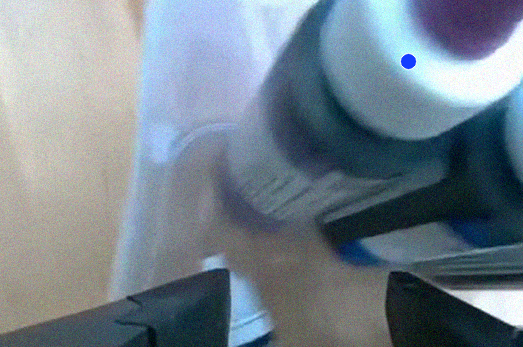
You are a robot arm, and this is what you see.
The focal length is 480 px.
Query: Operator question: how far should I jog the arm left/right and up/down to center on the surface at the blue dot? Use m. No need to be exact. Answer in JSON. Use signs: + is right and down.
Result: {"right_m": 0.01, "down_m": -0.05}
